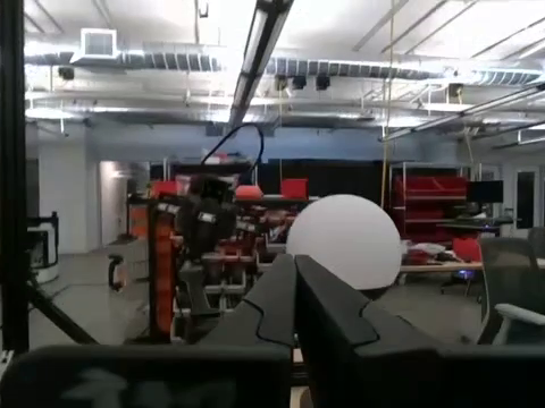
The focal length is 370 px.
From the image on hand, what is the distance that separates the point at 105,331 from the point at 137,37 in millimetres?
2870

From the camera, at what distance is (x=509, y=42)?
4.023 meters

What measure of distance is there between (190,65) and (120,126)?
1.825 metres

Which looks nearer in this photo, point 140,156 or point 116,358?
point 116,358

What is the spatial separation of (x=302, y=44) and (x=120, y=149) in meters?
2.838

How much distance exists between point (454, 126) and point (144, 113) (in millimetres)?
4281

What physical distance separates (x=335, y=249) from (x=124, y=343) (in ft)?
8.589

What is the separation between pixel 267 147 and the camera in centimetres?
508.7

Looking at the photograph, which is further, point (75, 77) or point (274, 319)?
point (75, 77)

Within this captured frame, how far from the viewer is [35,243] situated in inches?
185.08

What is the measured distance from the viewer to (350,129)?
17.147 ft

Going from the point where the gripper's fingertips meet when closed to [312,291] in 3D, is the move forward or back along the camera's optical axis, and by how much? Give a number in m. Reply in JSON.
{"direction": "back", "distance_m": 0.029}

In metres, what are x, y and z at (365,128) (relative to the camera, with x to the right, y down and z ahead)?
(1.298, -1.066, 5.247)

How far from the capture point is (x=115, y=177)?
17.087ft

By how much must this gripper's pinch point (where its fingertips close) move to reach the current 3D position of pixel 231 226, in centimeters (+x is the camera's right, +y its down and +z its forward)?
(-8.1, 2.1, 54.7)

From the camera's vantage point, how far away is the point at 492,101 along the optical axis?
15.796ft

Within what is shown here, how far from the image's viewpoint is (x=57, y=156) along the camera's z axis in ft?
16.490

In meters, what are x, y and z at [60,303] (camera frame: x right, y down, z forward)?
(-2.290, 1.073, 3.835)

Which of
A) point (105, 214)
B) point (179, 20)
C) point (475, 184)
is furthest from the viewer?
point (105, 214)

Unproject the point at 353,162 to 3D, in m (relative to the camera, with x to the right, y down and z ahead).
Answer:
(1.007, -0.518, 4.641)

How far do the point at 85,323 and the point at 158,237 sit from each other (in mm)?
1408

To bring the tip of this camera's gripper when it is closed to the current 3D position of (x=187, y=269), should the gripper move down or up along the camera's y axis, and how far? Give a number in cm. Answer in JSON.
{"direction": "down", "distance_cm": 14.6}

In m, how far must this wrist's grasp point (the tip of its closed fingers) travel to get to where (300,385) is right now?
0.742

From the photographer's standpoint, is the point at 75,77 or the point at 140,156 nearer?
the point at 75,77

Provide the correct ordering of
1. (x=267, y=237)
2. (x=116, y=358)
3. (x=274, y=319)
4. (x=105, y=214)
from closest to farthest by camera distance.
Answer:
(x=116, y=358)
(x=274, y=319)
(x=267, y=237)
(x=105, y=214)

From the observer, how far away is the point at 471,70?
417.2 centimetres

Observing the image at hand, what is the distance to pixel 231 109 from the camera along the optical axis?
4.673 metres
